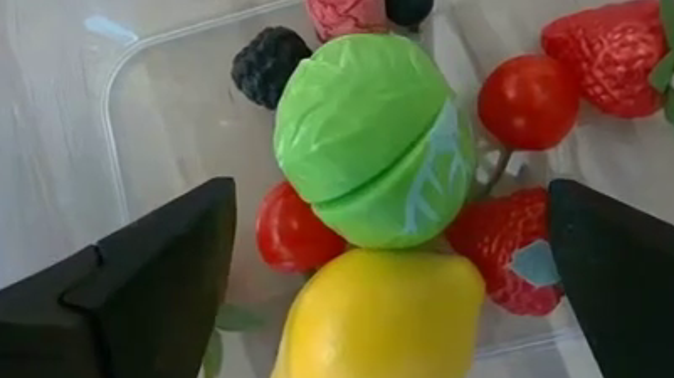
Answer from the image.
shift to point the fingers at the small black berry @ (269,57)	Left 3 centimeters, then up 2 centimeters.
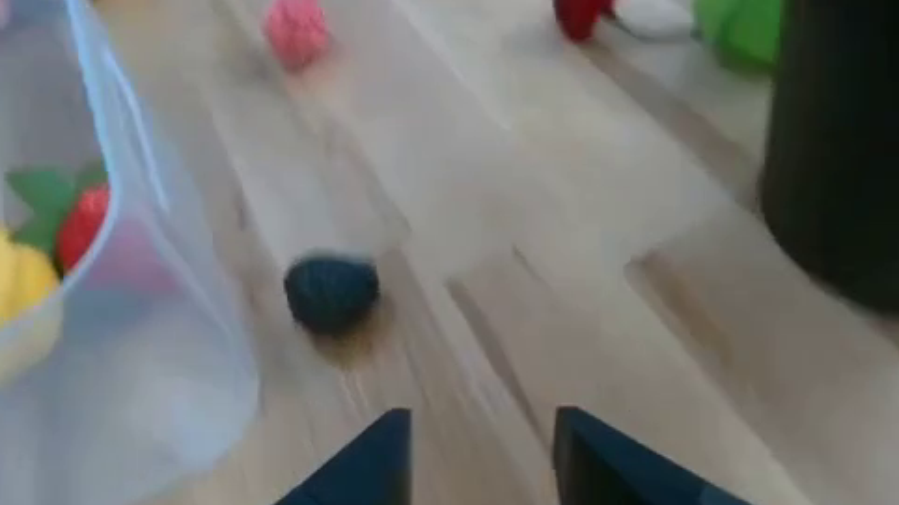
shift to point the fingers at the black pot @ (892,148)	Right 9 centimeters, then up 5 centimeters.
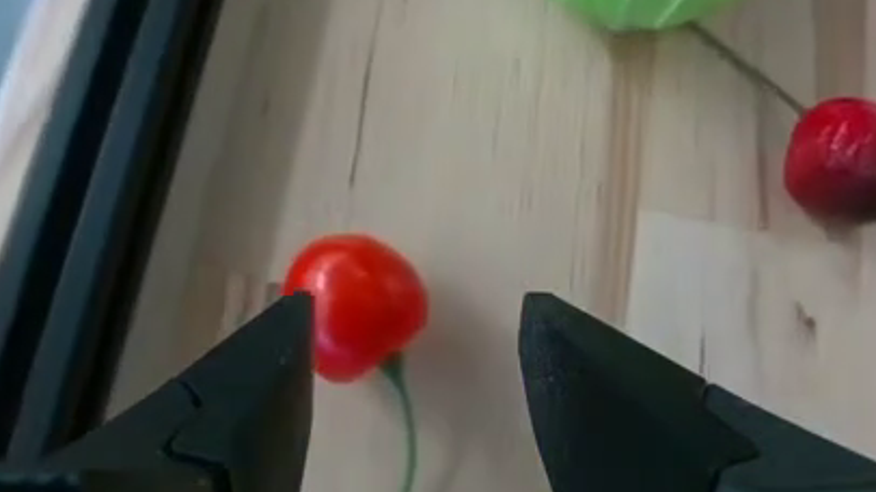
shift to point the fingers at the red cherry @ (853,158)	Right 8 centimeters, then up 2 centimeters.
